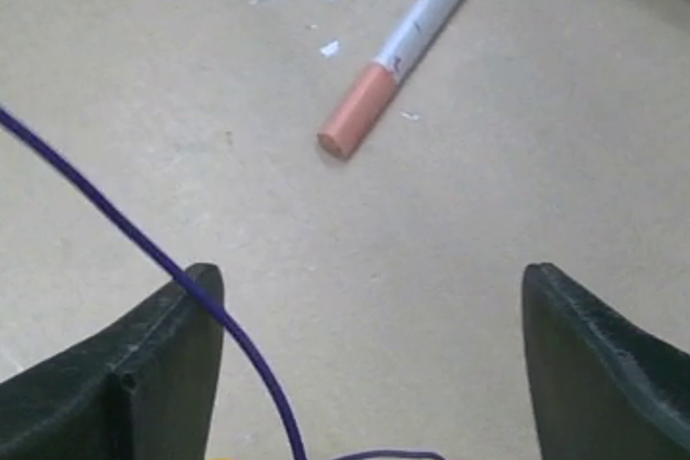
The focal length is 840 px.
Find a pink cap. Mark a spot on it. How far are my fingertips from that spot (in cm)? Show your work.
Where the fingertips would meet: at (370, 279), depth ≈ 15.0 cm
Pink cap: at (343, 132), depth ≈ 27.1 cm
Ahead = object depth − fingertip depth = 27.1 − 15.0 = 12.1 cm
Right of the fingertips ≈ -1.0 cm
Down from the fingertips ≈ -3.5 cm
Straight-line distance = √(ahead² + right² + down²) = √(12.1² + (-1.0)² + (-3.5)²) = 12.6 cm
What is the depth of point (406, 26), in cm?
28.1
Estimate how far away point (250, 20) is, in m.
0.296
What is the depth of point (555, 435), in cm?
11.9
